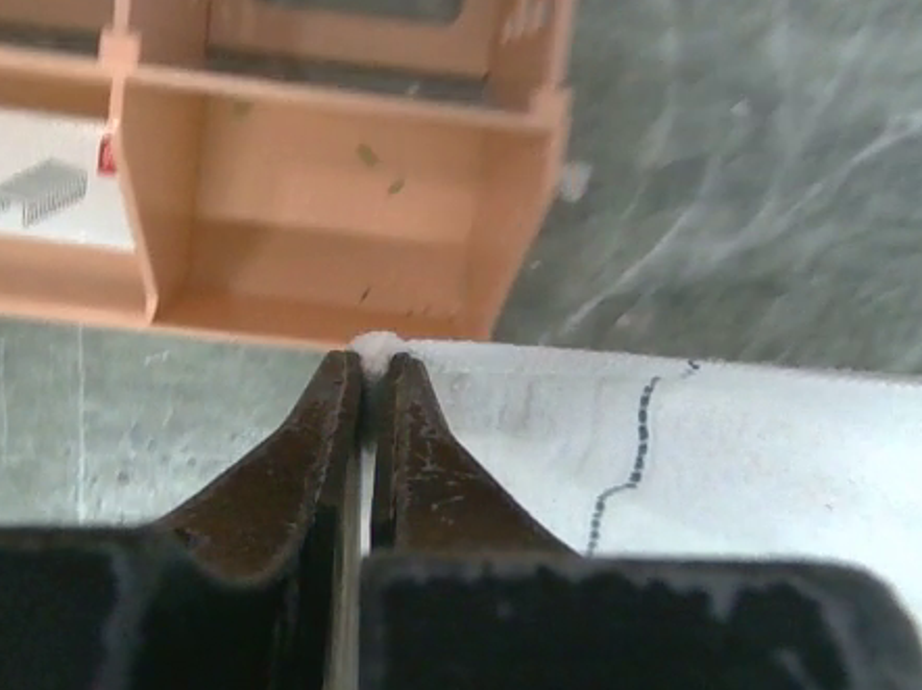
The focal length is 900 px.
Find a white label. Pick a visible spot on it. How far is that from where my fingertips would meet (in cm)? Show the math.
Where the fingertips would meet: at (381, 372), depth ≈ 14.9 cm
White label: at (19, 178), depth ≈ 21.2 cm
Forward = object depth - fingertip depth = 21.2 - 14.9 = 6.3 cm
Right of the fingertips ≈ -8.8 cm
Down from the fingertips ≈ -3.8 cm
Total distance = sqrt(forward^2 + right^2 + down^2) = sqrt(6.3^2 + (-8.8)^2 + (-3.8)^2) = 11.5 cm
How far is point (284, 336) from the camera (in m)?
0.23
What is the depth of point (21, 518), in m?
0.28
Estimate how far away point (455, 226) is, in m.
0.26
